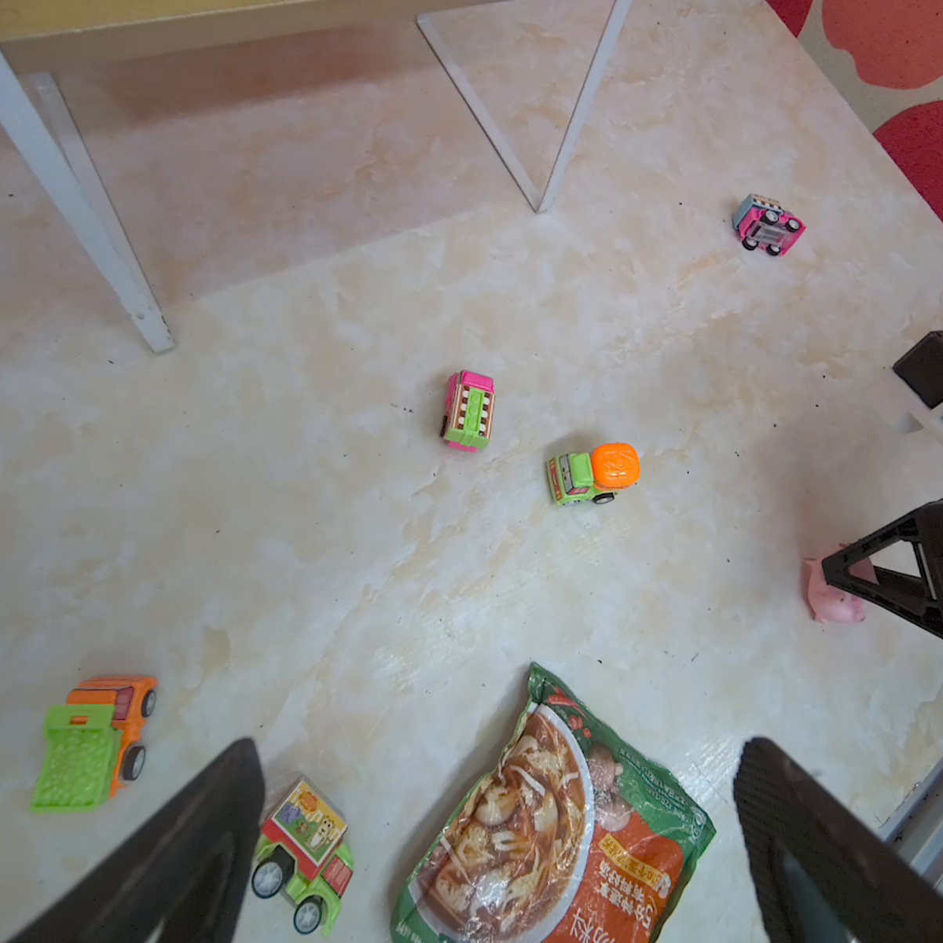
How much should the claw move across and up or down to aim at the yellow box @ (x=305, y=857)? left: 3.3 inches, then down: 6.1 inches
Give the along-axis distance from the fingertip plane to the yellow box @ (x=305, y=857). about 2.8 inches
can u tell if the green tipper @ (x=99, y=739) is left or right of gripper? left
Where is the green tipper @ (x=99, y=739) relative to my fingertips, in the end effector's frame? left: 6.6 inches, then down: 4.4 inches, then forward: 3.5 inches
